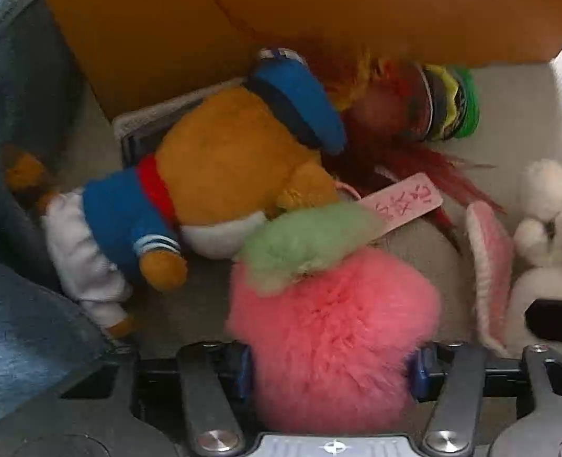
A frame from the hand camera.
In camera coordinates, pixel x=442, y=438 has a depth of 59 millimetres.
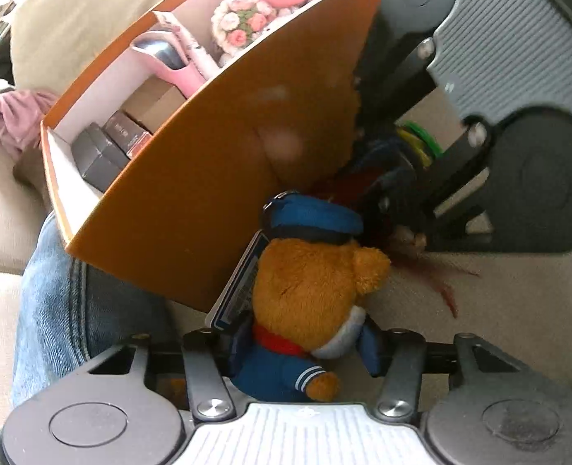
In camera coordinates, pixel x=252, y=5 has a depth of 222 millimetres.
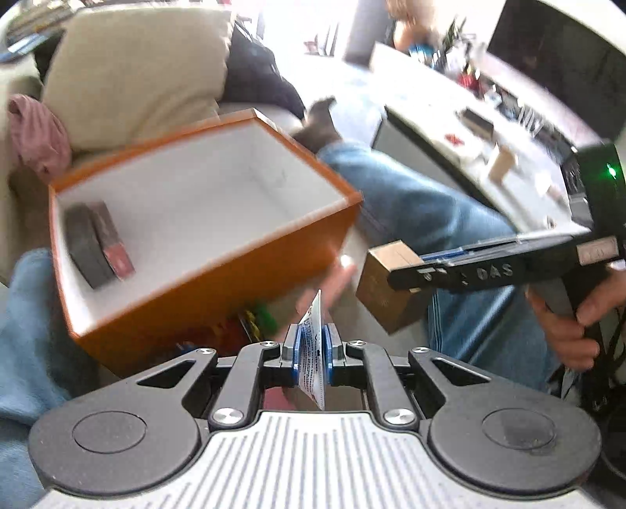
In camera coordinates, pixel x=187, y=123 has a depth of 456 millimetres.
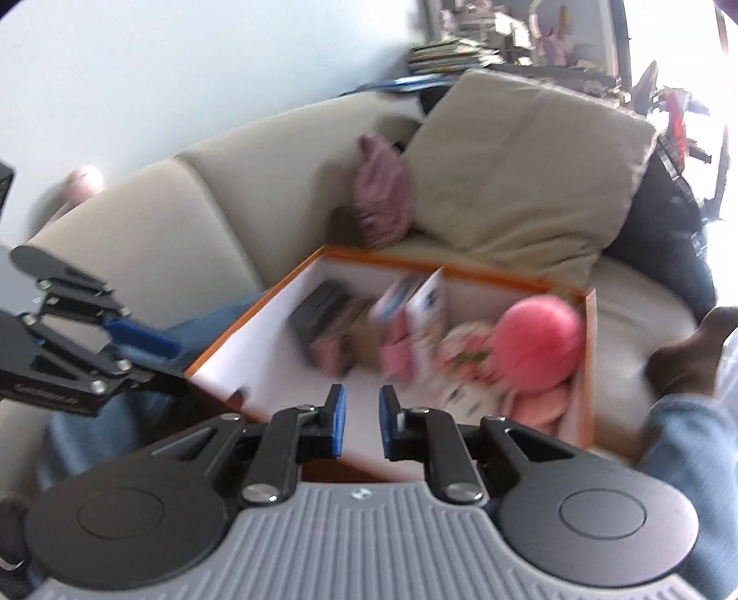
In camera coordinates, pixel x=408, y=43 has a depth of 964 millimetres.
